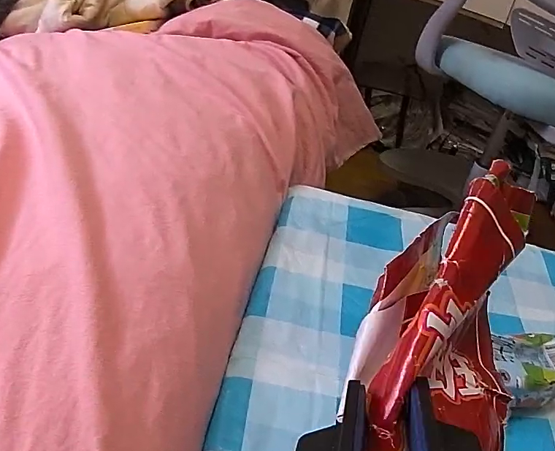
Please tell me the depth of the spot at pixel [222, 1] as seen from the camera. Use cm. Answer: Looking through the camera, the spot at pixel [222, 1] is about 72.0 centimeters away.
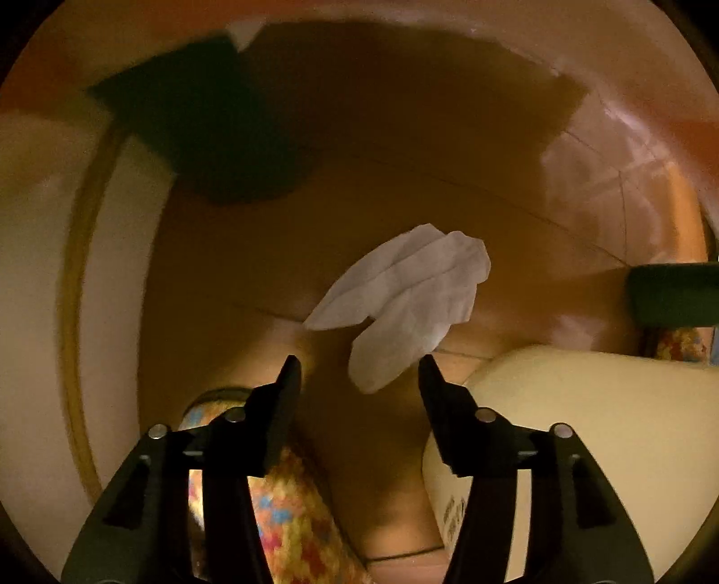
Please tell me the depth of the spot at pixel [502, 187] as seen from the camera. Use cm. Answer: Looking through the camera, the spot at pixel [502, 187] is about 17.3 centimeters away.
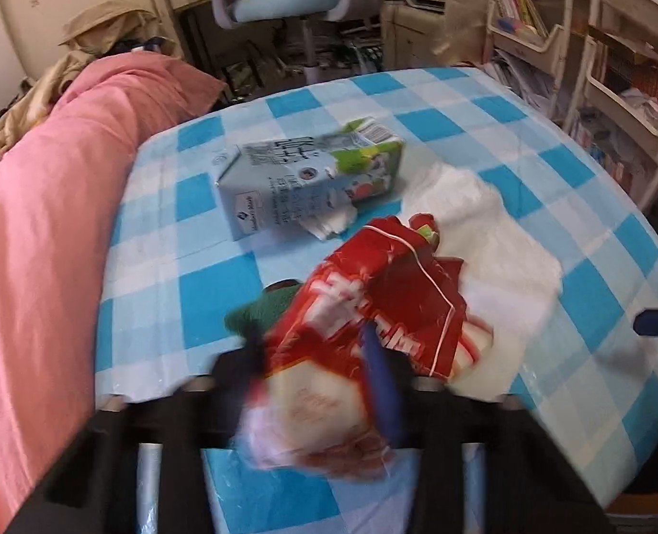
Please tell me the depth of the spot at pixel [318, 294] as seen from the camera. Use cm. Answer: Looking through the camera, the spot at pixel [318, 294] is about 10.3 centimeters away.
